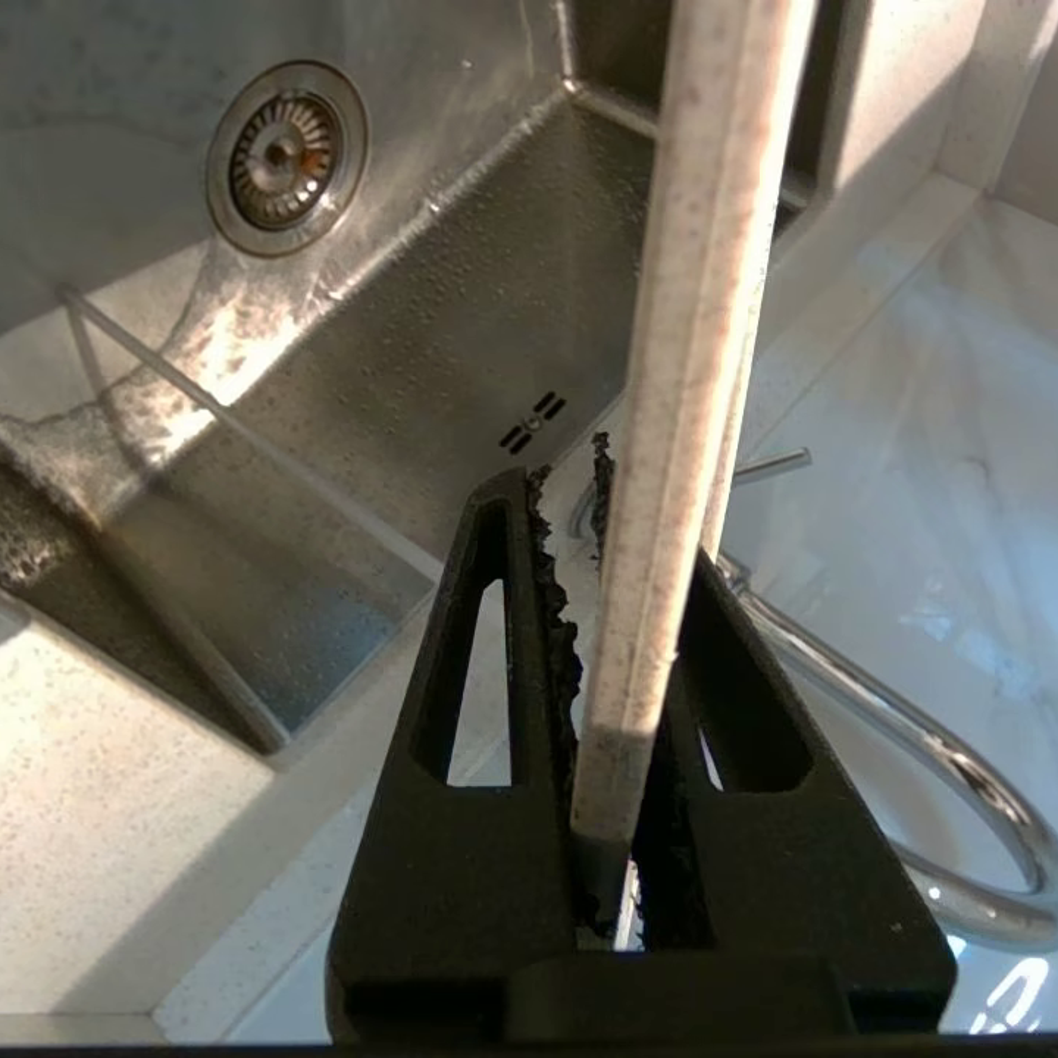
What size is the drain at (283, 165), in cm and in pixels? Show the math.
Physical size ≈ 11.1 cm
Opposite edges: (258, 255), (313, 64)
Apparent size = √((313 - 258)² + (255 - 64)²) = 199 px
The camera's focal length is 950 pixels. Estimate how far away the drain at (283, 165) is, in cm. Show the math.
Distance = focal length × physical size / apparent size = 950 × 11.1 / 199 = 53.0 cm
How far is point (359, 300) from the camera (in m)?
0.634
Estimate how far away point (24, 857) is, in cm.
37.9
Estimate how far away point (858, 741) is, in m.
0.566
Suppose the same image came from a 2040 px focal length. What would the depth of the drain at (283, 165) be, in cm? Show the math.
Distance = focal length × physical size / apparent size = 2040 × 11.1 / 199 = 113.8 cm
